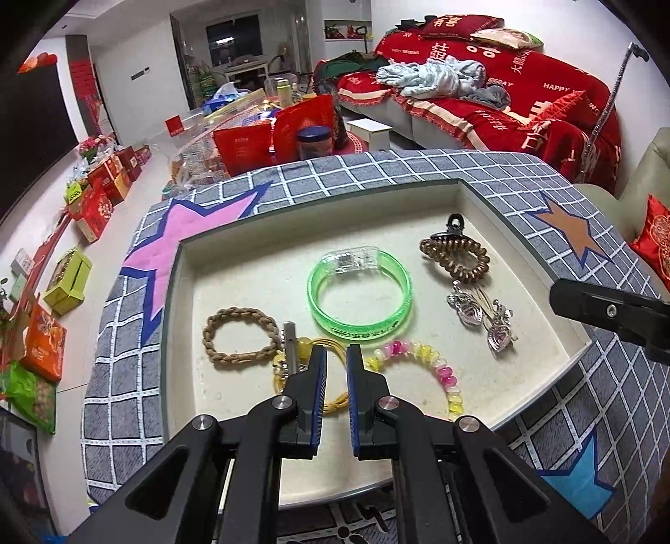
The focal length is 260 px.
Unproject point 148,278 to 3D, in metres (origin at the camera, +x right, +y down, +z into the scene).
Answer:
(-0.204, -0.009, 0.223)

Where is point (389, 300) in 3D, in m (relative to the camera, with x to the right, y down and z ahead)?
(0.038, 0.010, 0.188)

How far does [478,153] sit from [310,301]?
400 millimetres

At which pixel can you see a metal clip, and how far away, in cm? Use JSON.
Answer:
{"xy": [293, 356], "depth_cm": 14.8}

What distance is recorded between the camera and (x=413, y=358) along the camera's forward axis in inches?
6.25

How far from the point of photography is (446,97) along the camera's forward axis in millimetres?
1038

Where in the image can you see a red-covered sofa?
(532, 78)

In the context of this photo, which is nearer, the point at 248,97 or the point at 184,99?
the point at 248,97

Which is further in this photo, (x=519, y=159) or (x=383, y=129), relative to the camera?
(x=383, y=129)

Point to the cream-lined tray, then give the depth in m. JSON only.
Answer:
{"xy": [235, 268], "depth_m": 0.218}

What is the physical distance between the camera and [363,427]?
0.073 metres

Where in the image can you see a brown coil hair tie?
[454,257]

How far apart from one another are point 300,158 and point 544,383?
0.692 meters

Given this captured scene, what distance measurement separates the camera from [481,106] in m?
0.963

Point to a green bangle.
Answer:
(360,297)

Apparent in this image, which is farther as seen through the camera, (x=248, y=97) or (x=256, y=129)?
(x=248, y=97)

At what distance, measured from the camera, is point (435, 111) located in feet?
3.400

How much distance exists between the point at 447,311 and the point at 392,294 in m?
0.044

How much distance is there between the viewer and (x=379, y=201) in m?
0.231

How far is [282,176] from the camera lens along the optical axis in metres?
0.323

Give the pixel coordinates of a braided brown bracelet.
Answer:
[239,335]

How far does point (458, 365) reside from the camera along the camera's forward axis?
0.503 feet

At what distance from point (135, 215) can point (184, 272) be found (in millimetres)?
1888
